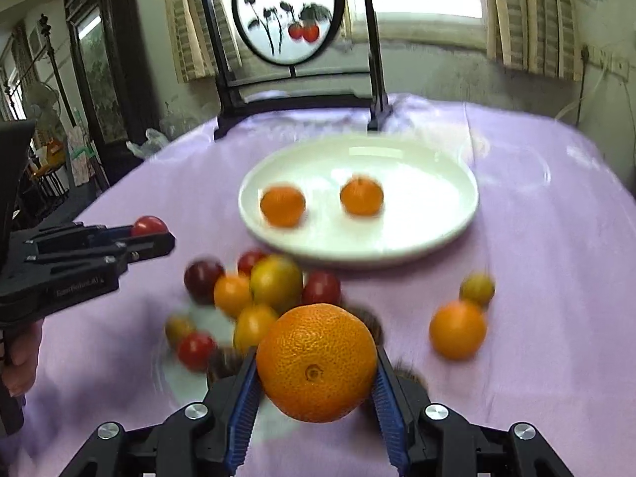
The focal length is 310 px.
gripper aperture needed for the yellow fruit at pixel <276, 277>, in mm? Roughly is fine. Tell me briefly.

About 39 millimetres.

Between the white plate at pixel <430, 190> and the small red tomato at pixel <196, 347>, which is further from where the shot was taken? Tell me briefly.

the white plate

